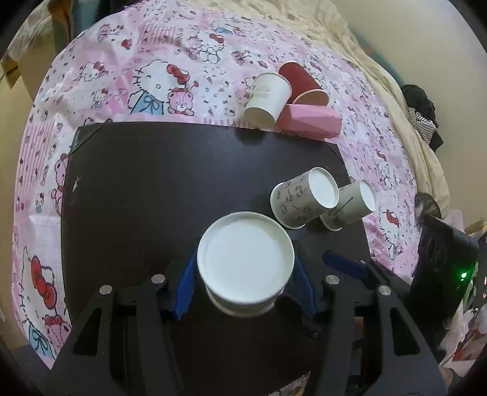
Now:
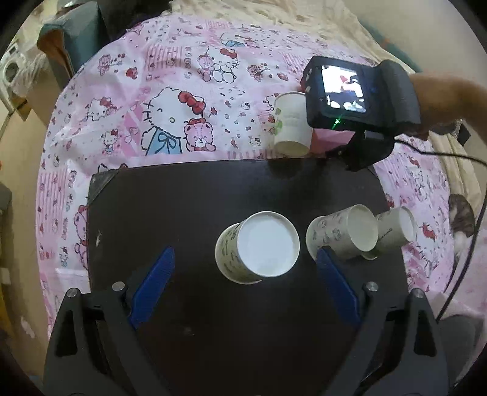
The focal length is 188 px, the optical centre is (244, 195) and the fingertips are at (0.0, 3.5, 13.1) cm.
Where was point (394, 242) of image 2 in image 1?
[355, 211]
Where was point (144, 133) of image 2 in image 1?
[132, 95]
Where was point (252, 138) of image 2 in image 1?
[227, 109]
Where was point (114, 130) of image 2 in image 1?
[105, 89]
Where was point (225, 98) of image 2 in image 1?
[208, 75]
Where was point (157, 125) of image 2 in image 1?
[144, 89]
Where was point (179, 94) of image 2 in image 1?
[167, 66]
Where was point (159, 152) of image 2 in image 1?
[143, 111]
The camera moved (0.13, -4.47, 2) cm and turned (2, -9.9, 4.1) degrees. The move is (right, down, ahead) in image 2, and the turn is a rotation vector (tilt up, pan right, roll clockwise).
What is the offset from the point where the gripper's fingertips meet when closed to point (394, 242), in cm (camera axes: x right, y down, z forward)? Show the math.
In image 1: (355, 211)
Lens distortion: too large to triangulate
Depth: about 18.3 cm
Right of the camera: about 19.7 cm
Down from the camera: about 6.2 cm
From the fingertips = (right, down, depth) - fingertips = (19.7, 6.2, 18.3) - (0.0, 3.5, 13.1) = (19.7, 2.7, 5.2) cm
Between the fingers? no
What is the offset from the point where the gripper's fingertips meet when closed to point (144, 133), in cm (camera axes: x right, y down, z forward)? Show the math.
In image 1: (132, 95)
Lens distortion: too large to triangulate
Depth: about 22.7 cm
Right of the camera: about -14.0 cm
Down from the camera: about -8.6 cm
From the fingertips = (right, down, depth) - fingertips = (-14.0, -8.6, 22.7) - (0.0, 3.5, 13.1) = (-14.0, -12.1, 9.6) cm
Between the fingers? no
